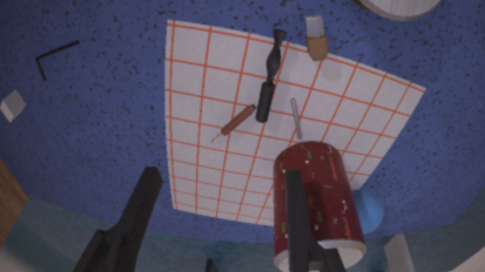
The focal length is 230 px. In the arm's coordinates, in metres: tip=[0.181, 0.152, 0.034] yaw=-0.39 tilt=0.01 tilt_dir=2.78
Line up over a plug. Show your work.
Plug: at (235, 122)
Where the gripper would land: (230, 124)
Error right in the picture: about 0.004 m
Error up in the picture: about 0.003 m
Picture right, in the arm's axes = (cos(yaw), sin(yaw)) = (cos(-0.39), sin(-0.39)) = (0.925, -0.380)
Picture up, in the arm's axes = (-sin(yaw), cos(yaw)) = (0.380, 0.925)
Move = error right * picture right + error up * picture up = 0.004 * (0.925, -0.380) + 0.003 * (0.380, 0.925) = (0.005, 0.001) m
Target = tip + move = (0.181, 0.152) + (0.005, 0.001) = (0.186, 0.153) m
Distance to move = sqrt(0.005^2 + 0.001^2) = 0.005 m
Lined up before the move (within 0.02 m)? 0.005 < 0.02, so yes
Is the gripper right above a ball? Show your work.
Ball: at (369, 209)
Where the gripper would land: (230, 124)
Error right in the picture: about 0.146 m
Error up in the picture: about -0.089 m
Picture right, in the arm's axes = (cos(yaw), sin(yaw)) = (cos(-0.39), sin(-0.39)) = (0.925, -0.380)
Picture up, in the arm's axes = (-sin(yaw), cos(yaw)) = (0.380, 0.925)
Move = error right * picture right + error up * picture up = 0.146 * (0.925, -0.380) + (-0.089) * (0.380, 0.925) = (0.101, -0.138) m
Target = tip + move = (0.181, 0.152) + (0.101, -0.138) = (0.282, 0.014) m
Distance to move = sqrt(0.101^2 + (-0.138)^2) = 0.171 m
Lined up (within 0.02 m)? 0.171 >= 0.02, so no
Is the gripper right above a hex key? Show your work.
Hex key: at (51, 53)
Where the gripper would land: (230, 124)
Error right in the picture: about -0.190 m
Error up in the picture: about 0.088 m
Picture right, in the arm's axes = (cos(yaw), sin(yaw)) = (cos(-0.39), sin(-0.39)) = (0.925, -0.380)
Picture up, in the arm's axes = (-sin(yaw), cos(yaw)) = (0.380, 0.925)
Move = error right * picture right + error up * picture up = -0.190 * (0.925, -0.380) + 0.088 * (0.380, 0.925) = (-0.142, 0.154) m
Target = tip + move = (0.181, 0.152) + (-0.142, 0.154) = (0.039, 0.306) m
Distance to move = sqrt((-0.142)^2 + 0.154^2) = 0.209 m
Lined up (within 0.02 m)? 0.209 >= 0.02, so no
